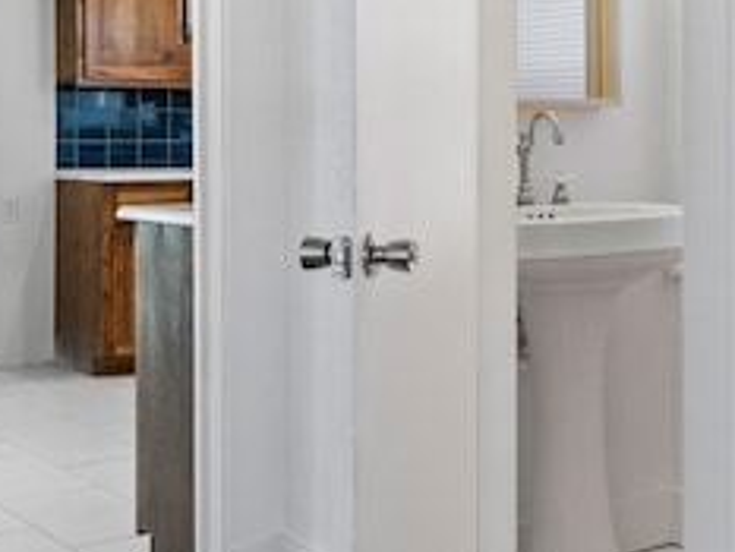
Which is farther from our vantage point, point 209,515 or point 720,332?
point 209,515

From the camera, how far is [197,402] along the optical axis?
10.4 feet

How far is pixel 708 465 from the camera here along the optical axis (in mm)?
1963

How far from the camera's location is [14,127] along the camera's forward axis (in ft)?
21.7

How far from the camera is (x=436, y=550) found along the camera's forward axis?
237 centimetres

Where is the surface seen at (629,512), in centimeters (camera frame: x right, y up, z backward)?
(65, -59, -354)

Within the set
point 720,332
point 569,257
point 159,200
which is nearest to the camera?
point 720,332

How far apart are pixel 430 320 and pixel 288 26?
1026mm

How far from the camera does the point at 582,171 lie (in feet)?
12.2

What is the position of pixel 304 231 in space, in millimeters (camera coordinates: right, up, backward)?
(-130, 97, -3086)

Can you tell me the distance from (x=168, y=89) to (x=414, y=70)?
16.1ft

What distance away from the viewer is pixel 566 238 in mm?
2911

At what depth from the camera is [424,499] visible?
2317 mm

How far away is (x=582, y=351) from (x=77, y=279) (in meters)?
3.76

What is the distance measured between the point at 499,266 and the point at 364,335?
588 mm

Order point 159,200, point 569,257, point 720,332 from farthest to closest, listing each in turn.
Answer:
point 159,200
point 569,257
point 720,332

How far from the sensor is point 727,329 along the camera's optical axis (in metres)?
1.91

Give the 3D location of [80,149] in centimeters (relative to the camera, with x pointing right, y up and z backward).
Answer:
(-130, 59, -678)

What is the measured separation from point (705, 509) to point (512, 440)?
0.69 metres

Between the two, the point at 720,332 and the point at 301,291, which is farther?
the point at 301,291

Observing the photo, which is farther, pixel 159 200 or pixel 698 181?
pixel 159 200

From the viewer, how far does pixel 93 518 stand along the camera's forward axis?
4243 millimetres
